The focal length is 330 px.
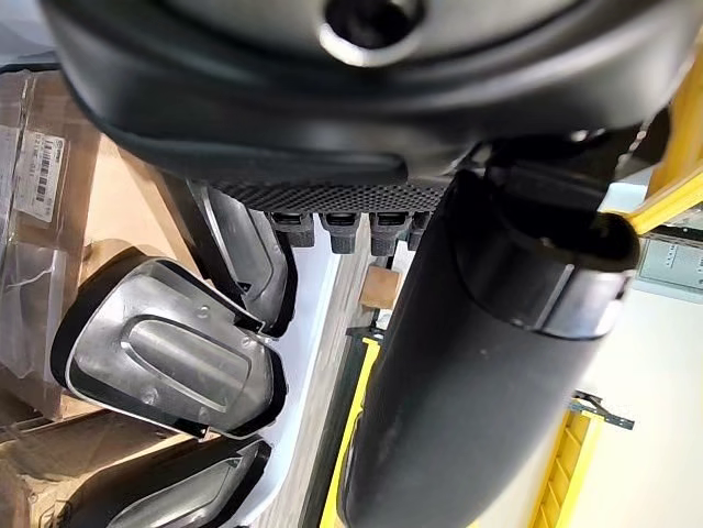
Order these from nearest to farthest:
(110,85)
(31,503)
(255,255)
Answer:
(110,85) → (31,503) → (255,255)

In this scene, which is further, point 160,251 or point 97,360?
point 160,251

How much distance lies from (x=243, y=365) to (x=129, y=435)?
0.126 meters

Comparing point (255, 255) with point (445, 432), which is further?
point (255, 255)

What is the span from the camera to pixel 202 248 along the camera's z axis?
342 mm

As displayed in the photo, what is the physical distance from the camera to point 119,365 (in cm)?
27.7

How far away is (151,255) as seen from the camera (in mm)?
290

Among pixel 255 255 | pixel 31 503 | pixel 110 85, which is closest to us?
pixel 110 85

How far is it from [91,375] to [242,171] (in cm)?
29.4

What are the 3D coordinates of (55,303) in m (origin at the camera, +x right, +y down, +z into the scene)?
(-0.248, 0.019, 0.261)

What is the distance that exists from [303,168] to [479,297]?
1.54 inches

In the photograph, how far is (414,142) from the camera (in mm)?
54

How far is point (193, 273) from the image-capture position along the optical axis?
0.344 meters

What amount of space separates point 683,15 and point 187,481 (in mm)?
422

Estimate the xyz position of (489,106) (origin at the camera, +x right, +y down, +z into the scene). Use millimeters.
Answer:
(17, -24, 47)

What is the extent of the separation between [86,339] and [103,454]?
0.367 feet

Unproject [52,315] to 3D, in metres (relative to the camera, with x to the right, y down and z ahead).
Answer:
(-0.251, 0.029, 0.261)

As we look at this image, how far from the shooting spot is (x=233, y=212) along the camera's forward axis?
353mm

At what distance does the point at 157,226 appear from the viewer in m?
0.307

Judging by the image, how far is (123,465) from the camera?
28.7cm

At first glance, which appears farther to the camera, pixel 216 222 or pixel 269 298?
pixel 269 298

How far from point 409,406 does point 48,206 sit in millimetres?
339

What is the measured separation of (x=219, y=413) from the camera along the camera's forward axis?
387 mm
